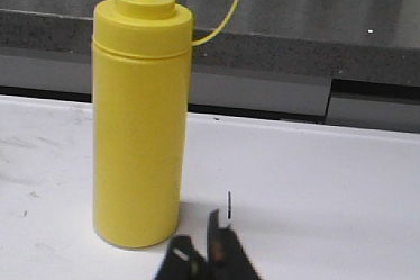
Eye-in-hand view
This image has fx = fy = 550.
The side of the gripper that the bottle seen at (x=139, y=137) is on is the left.
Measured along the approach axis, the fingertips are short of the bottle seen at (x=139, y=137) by 226mm.
